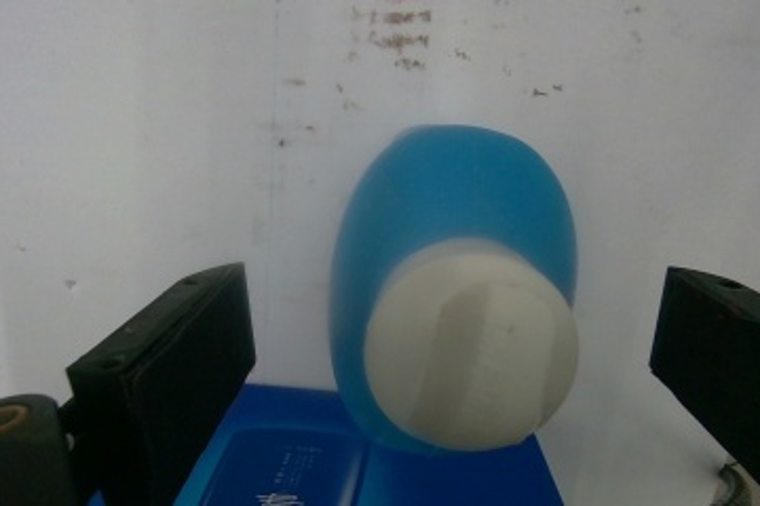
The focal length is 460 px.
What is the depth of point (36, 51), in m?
0.232
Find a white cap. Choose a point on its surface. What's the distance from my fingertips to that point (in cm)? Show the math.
Where the fingertips would meet: pixel (444, 284), depth ~ 11.4 cm
White cap: pixel (471, 346), depth ~ 6.0 cm
Ahead = object depth - fingertip depth = 6.0 - 11.4 = -5.4 cm
Right of the fingertips ~ -0.1 cm
Down from the fingertips ~ 0.5 cm
Straight-line distance = sqrt(ahead**2 + right**2 + down**2) = sqrt((-5.4)**2 + (-0.1)**2 + 0.5**2) = 5.4 cm
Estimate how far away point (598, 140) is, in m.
0.245
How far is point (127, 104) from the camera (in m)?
0.238
